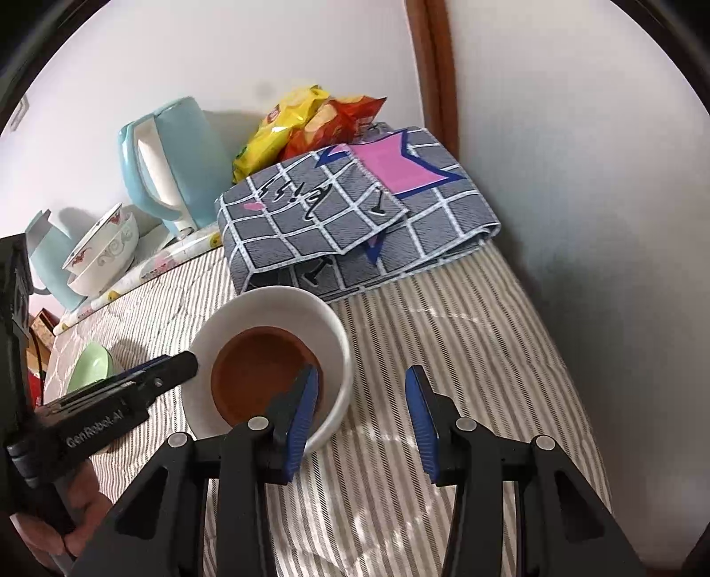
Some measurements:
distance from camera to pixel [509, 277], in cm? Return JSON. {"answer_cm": 22.7}
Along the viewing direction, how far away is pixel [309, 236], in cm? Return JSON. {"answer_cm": 24.0}
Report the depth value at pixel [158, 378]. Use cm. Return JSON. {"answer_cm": 12.0}
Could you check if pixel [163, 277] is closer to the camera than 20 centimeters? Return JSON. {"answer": false}
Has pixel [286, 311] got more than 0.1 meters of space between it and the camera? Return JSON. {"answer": true}
